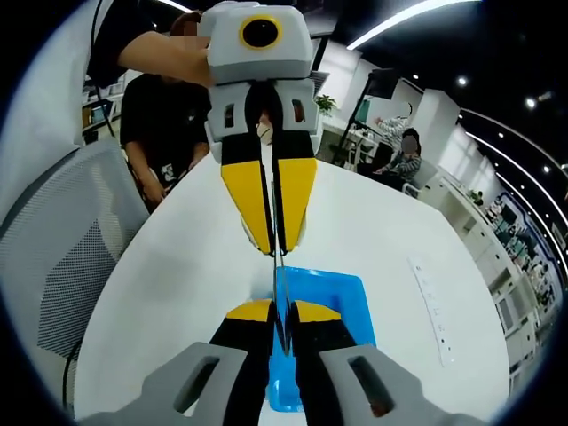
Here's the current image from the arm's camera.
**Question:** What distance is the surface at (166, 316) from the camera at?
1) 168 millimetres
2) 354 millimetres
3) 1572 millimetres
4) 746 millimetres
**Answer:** 1)

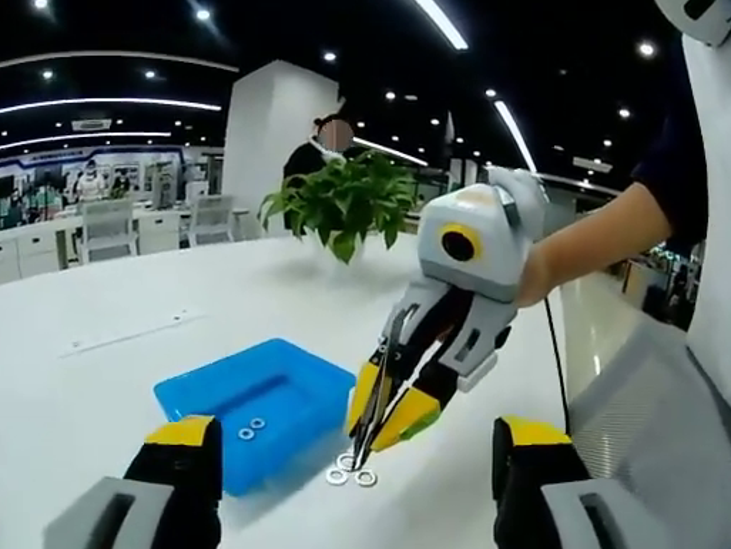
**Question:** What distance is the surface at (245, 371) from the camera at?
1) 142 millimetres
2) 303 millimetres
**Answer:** 2)

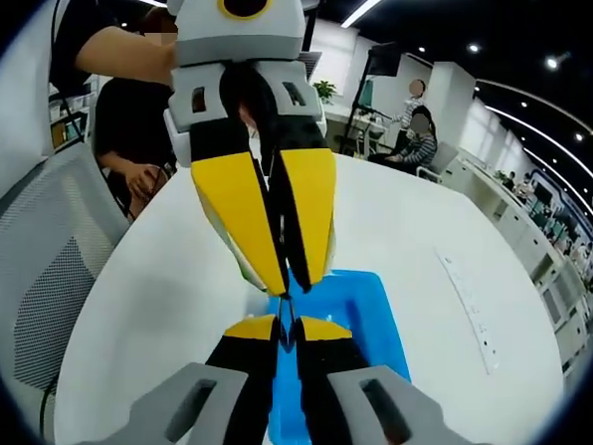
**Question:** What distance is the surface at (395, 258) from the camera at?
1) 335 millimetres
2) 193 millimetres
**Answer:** 1)

